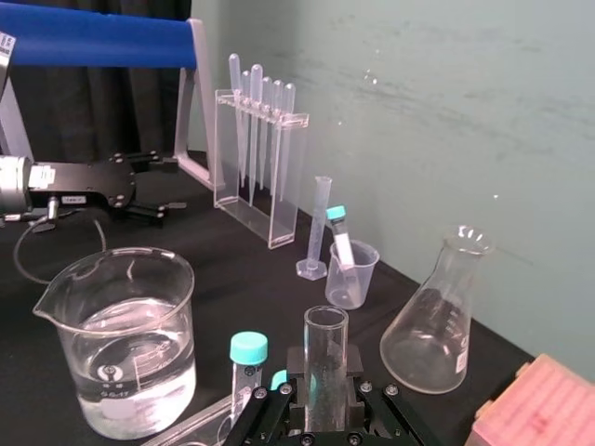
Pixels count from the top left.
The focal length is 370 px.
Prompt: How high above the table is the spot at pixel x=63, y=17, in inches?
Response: Around 10 inches.

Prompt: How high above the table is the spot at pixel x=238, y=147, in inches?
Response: Around 4 inches.

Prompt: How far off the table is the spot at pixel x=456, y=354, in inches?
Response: Around 2 inches.

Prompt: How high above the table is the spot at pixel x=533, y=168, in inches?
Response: Around 5 inches.

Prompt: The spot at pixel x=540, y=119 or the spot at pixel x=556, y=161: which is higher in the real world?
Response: The spot at pixel x=540, y=119.

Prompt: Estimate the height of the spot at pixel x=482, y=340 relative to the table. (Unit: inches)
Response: Around 0 inches.

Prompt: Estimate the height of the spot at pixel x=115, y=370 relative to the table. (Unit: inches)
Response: Around 3 inches.

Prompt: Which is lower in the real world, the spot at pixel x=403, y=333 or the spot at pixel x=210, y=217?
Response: The spot at pixel x=210, y=217.

